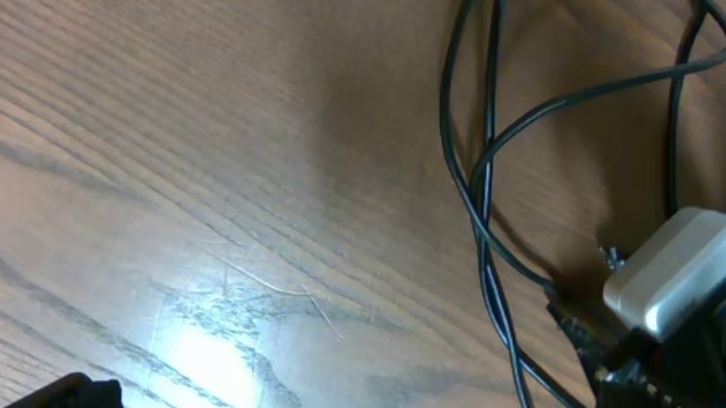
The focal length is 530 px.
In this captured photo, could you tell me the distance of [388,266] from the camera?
270 mm

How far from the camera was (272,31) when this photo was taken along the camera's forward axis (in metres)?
0.26

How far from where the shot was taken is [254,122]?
0.26m

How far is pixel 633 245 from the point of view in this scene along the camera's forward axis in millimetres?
278

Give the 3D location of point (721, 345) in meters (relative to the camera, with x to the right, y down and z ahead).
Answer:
(0.113, 0.044, 0.162)

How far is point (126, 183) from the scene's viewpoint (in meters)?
0.26

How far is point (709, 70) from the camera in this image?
279 millimetres

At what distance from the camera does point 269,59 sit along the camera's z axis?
26.4 cm

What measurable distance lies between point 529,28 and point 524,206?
0.09 m

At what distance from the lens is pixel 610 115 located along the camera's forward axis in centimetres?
27.6

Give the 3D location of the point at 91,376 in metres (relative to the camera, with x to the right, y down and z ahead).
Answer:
(-0.137, 0.087, 0.261)

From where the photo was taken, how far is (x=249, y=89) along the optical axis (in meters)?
0.26

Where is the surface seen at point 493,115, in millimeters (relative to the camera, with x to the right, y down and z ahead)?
(67, -45, 271)

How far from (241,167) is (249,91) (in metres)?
0.04

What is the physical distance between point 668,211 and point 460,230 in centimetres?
11.3

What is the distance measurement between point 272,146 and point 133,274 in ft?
0.31

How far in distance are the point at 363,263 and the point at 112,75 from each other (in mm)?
155

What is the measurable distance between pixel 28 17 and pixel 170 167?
99mm
